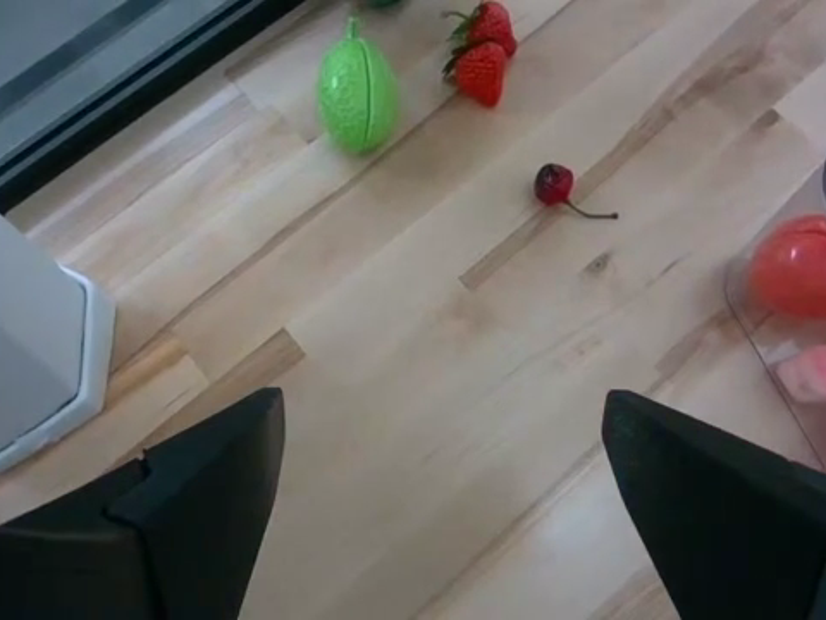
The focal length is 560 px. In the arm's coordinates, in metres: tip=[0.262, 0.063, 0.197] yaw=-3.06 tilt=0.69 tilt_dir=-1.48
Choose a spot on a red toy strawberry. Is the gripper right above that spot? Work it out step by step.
Red toy strawberry: at (487, 24)
Going straight down, the gripper lands at: (420, 476)
Gap right in the picture: about 0.045 m
Gap up in the picture: about 0.267 m
Picture right, in the arm's axes = (cos(yaw), sin(yaw)) = (cos(-3.06), sin(-3.06)) = (-0.997, -0.082)
Picture up, in the arm's axes = (-sin(yaw), cos(yaw)) = (0.082, -0.997)
Move = gap right * picture right + gap up * picture up = 0.045 * (-0.997, -0.082) + 0.267 * (0.082, -0.997) = (-0.023, -0.270) m
Target = tip + move = (0.262, 0.063) + (-0.023, -0.270) = (0.239, -0.207) m
Length of the move = sqrt((-0.023)^2 + (-0.270)^2) = 0.271 m
Lined up (within 0.02 m)? 0.271 >= 0.02, so no
